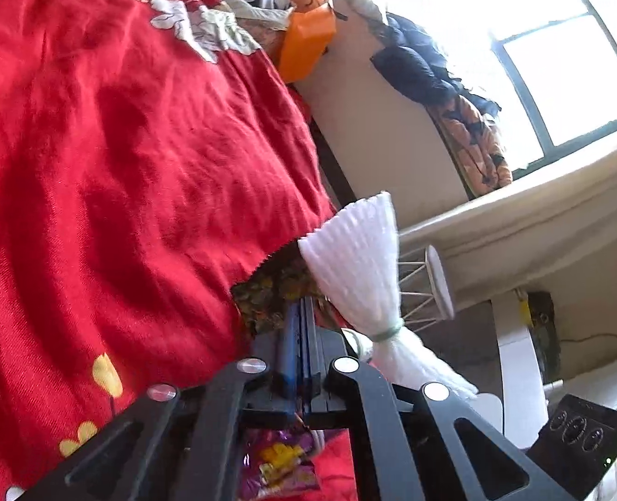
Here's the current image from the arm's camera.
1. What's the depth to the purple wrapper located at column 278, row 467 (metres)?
0.108 m
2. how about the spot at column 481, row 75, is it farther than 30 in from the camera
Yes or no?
yes
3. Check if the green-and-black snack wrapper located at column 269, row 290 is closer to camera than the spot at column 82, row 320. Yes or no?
no
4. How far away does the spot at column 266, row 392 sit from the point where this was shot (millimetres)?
74 mm
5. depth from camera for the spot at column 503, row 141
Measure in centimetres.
111.4 cm
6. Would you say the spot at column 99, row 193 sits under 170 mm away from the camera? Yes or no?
yes
